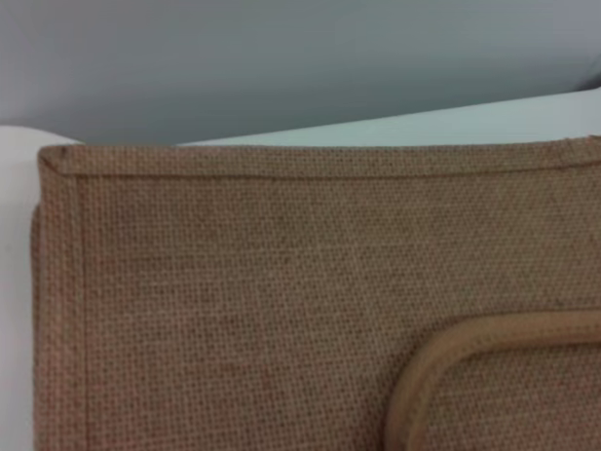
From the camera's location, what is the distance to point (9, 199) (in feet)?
0.782

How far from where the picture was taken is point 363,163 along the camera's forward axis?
0.257m

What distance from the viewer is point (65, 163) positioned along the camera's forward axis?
220 millimetres

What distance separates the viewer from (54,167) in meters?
0.219

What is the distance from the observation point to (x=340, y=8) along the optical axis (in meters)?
0.256

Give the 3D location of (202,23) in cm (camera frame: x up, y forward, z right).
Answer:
(8.2, 24.1, -4.0)

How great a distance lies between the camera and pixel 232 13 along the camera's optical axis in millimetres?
240

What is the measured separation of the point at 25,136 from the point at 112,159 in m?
0.059

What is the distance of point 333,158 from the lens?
25.3 centimetres

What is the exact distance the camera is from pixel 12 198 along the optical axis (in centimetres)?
23.9

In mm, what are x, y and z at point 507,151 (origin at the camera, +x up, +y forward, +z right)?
(34, 278, 96)

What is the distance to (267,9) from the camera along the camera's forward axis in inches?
9.61

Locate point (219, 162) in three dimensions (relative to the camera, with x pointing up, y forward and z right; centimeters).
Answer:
(2.5, 23.8, -3.2)
